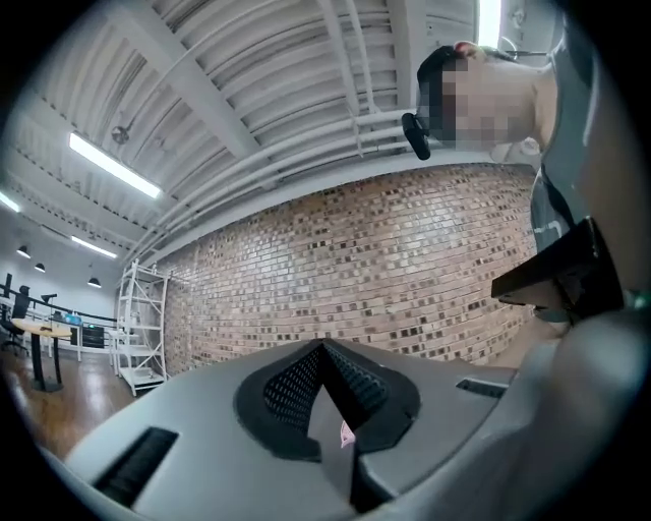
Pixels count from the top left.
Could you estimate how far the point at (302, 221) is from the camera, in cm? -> Its depth is about 148.6 centimeters.
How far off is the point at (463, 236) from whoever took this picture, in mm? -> Looks like 1020 millimeters.
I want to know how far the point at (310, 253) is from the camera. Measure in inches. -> Roughly 52.7 inches from the viewpoint.
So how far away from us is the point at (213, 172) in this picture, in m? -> Around 1.674 meters.
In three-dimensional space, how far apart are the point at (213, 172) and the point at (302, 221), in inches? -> The distance is about 61.8 inches.
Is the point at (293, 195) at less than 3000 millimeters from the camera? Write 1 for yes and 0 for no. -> 1
